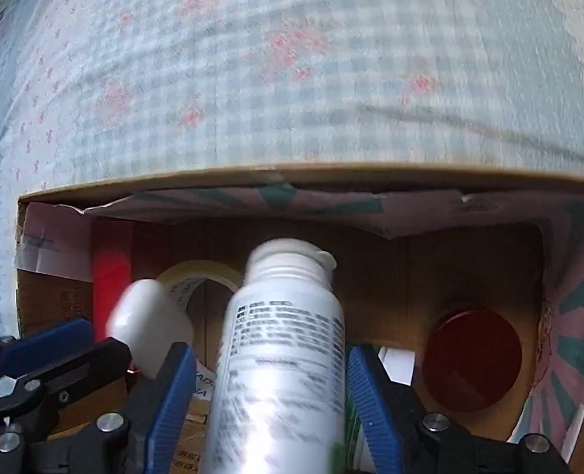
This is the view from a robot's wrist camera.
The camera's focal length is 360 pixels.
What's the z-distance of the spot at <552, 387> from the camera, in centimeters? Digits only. 13.0
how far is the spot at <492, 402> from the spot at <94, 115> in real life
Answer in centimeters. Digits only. 36.8
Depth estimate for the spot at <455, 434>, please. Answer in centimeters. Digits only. 6.9
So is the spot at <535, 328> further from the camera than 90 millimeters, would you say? Yes
